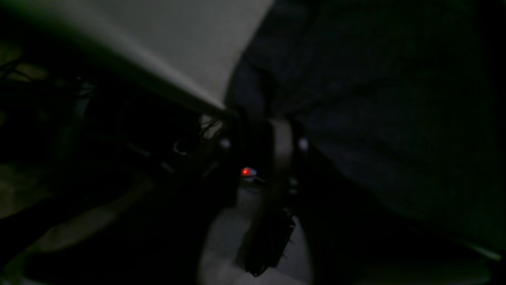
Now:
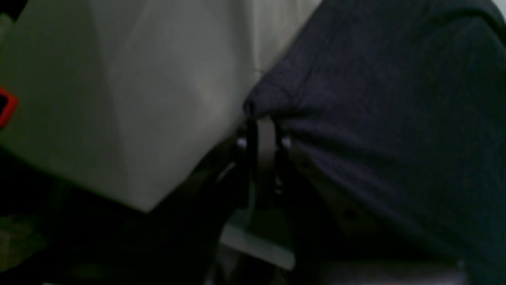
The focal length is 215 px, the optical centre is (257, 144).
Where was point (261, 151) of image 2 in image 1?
moved
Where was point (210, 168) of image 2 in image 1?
on the gripper
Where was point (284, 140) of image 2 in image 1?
moved
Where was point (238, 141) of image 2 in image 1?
moved
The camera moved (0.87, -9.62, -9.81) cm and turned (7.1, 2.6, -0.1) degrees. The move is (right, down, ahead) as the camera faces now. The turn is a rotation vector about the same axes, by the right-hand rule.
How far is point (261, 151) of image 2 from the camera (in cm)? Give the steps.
In image 1: it moved, so can't triangulate
Depth by eye ≈ 10.1 cm
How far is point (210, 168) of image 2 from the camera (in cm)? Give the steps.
In image 1: it moves with the camera, so can't triangulate
Depth by eye ≈ 8.2 cm
